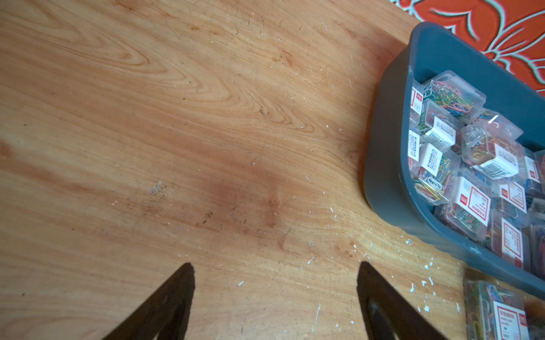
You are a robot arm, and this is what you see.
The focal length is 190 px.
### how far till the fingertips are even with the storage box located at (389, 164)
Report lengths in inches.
Around 3.5 inches

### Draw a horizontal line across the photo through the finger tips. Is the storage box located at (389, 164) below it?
No

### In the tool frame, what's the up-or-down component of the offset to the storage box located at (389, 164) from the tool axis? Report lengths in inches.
Up by 0.4 inches

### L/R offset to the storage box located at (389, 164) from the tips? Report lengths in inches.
Right by 4.0 inches

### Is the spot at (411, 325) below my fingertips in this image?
Yes

